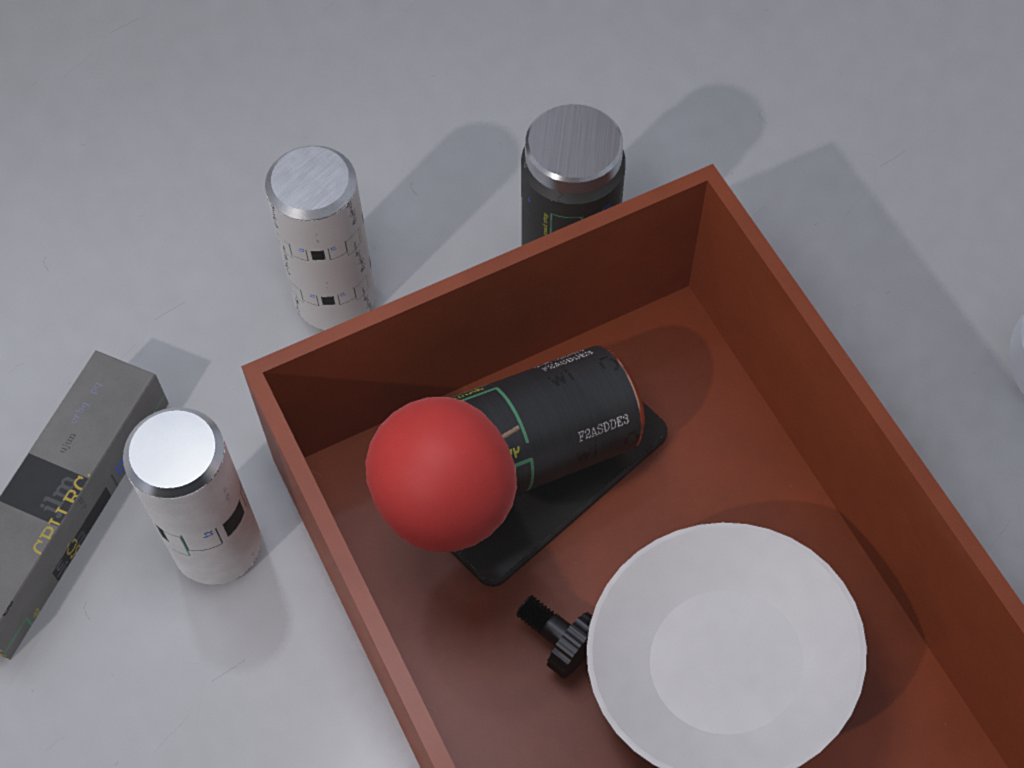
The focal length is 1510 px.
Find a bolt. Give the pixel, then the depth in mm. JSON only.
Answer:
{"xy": [558, 635], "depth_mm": 851}

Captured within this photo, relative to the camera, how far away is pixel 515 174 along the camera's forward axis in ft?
3.405

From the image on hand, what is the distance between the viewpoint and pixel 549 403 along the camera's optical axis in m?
0.858

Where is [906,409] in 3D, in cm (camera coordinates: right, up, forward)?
(24.8, -1.6, 95.0)

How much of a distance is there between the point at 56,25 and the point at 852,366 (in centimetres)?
64.0

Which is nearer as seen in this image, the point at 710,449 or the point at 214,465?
the point at 214,465

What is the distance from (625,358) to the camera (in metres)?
0.965

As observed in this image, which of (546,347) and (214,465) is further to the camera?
(546,347)

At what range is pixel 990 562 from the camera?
773 mm

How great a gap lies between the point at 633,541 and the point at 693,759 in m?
0.150

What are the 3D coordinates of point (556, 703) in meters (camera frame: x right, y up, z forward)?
(0.025, -0.182, 0.859)

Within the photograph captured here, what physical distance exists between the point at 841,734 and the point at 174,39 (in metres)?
0.668

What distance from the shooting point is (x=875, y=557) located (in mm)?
890

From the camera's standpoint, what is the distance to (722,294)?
3.088 feet

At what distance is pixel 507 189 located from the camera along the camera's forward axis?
1032 millimetres

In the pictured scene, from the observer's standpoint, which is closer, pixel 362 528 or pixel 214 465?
pixel 214 465

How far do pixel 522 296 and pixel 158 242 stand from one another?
0.273 meters

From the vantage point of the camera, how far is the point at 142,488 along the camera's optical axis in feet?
2.574
